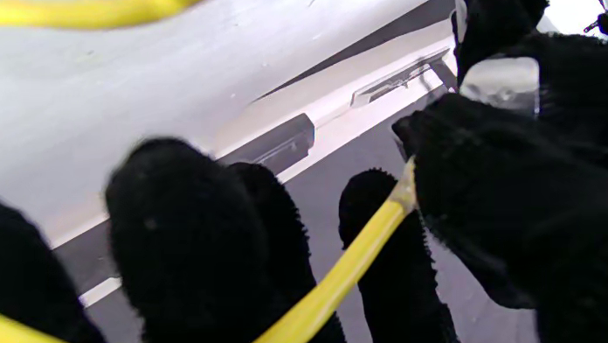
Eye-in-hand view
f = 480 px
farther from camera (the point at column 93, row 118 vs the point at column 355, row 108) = point at column 355, row 108
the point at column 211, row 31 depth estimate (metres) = 0.302
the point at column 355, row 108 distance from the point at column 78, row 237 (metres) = 0.381
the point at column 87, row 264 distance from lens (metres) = 0.455
